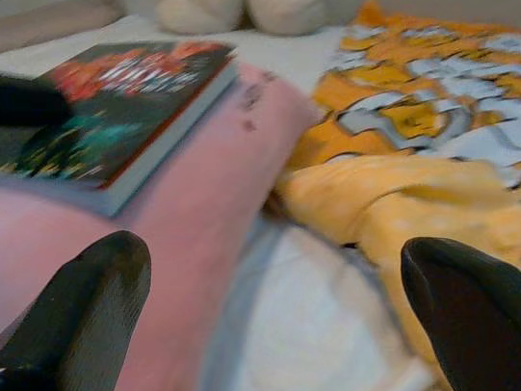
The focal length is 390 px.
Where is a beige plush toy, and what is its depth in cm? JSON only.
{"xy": [283, 10], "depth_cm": 97.8}
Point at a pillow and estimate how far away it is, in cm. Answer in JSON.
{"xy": [12, 28], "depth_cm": 98.5}
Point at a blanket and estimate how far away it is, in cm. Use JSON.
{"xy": [429, 144], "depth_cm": 45.8}
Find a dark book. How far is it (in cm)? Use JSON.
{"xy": [136, 96], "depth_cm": 26.2}
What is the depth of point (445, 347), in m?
0.086
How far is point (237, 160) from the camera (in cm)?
28.0
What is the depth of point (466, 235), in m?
0.259
